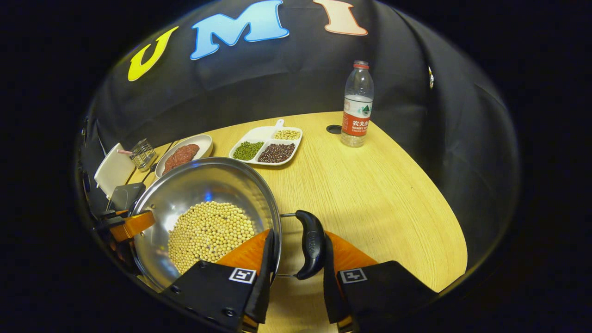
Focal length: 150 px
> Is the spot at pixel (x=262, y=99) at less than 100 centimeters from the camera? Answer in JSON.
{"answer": true}
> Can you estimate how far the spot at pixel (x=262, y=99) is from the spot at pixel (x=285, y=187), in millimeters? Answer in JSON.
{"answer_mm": 400}
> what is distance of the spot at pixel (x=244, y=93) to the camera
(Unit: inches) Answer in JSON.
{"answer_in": 17.5}
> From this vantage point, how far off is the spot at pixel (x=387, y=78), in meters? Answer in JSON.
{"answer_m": 0.415}
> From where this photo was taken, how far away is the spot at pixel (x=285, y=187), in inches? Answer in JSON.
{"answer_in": 10.3}
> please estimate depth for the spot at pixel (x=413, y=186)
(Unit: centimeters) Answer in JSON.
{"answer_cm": 22.2}
